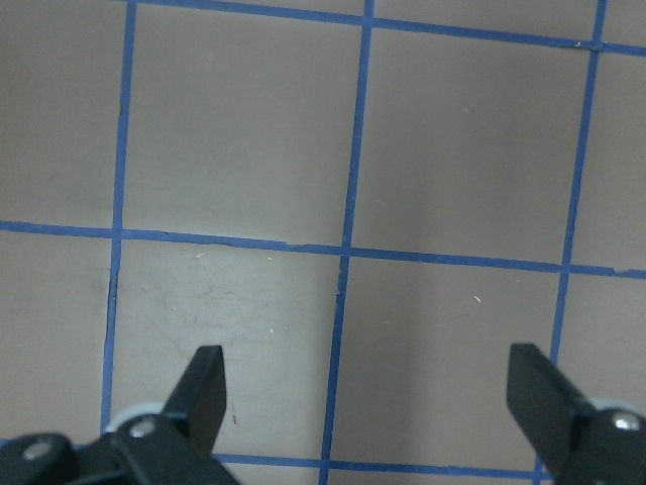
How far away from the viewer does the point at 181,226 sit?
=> 49.4cm
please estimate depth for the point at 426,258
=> 50.5cm
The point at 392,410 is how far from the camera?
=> 51.7cm
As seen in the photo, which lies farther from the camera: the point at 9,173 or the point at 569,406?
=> the point at 9,173
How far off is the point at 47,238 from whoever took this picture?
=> 49.0cm
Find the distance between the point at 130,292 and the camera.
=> 49.7cm
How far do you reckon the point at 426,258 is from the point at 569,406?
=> 40.1cm
